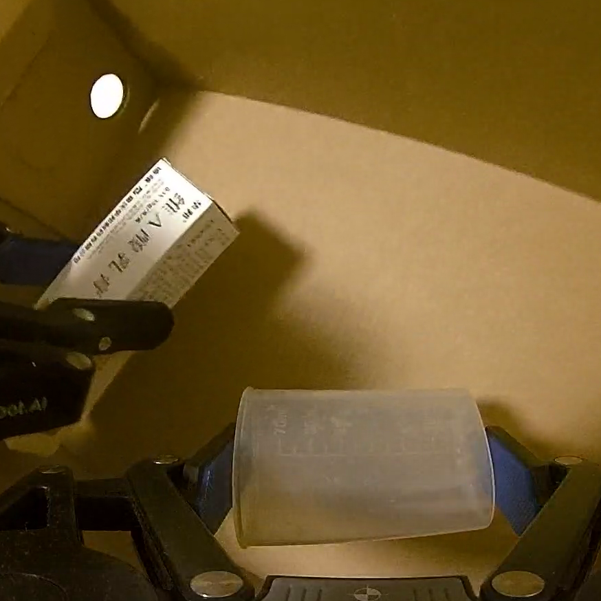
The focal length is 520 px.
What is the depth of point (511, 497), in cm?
10.7
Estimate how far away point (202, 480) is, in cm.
10.3
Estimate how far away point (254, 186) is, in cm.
23.2
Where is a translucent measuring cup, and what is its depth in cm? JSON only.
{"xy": [361, 462], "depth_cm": 11.7}
